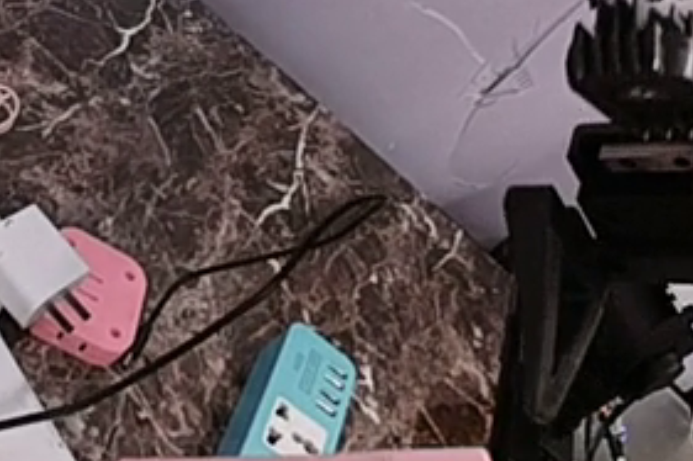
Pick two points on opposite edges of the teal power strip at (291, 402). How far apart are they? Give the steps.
True span ~ 5.6 cm
Edge pixels: (248, 384), (343, 425)
Span in the image = sqrt((343 - 248)**2 + (425 - 384)**2) = 103 px
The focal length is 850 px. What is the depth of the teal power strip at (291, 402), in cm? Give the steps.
Distance = focal length * true span / span in the image = 850 * 5.6 / 103 = 46.2 cm
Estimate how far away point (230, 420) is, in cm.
43.0
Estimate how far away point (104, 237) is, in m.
0.463
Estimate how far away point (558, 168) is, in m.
0.781
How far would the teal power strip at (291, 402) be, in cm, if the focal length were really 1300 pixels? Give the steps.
Distance = focal length * true span / span in the image = 1300 * 5.6 / 103 = 70.7 cm
